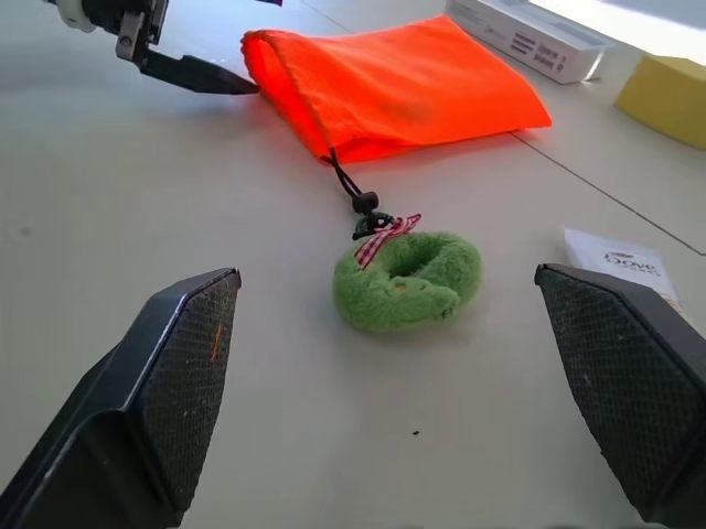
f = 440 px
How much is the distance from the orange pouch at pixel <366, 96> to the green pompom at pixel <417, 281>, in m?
0.155m.

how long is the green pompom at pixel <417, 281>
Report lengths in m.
0.064m.

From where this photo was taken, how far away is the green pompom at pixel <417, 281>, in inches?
7.0in.

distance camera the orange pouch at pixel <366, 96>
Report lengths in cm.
28.0cm.

